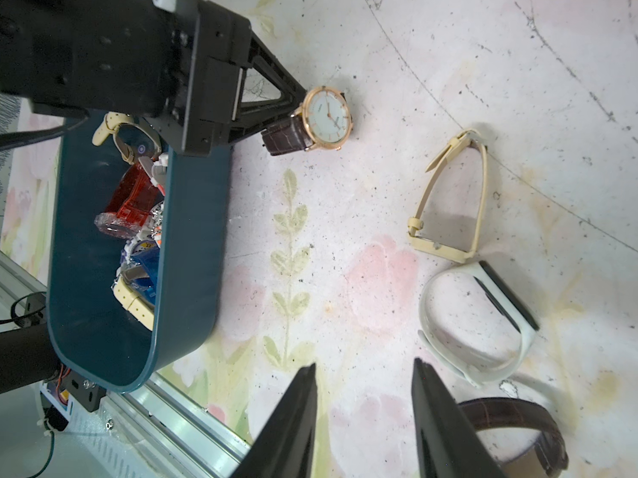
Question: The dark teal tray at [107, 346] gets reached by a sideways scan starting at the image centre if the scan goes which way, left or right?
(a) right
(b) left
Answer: (b) left

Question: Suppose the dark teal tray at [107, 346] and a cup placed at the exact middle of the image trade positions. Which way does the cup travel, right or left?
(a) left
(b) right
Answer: (a) left

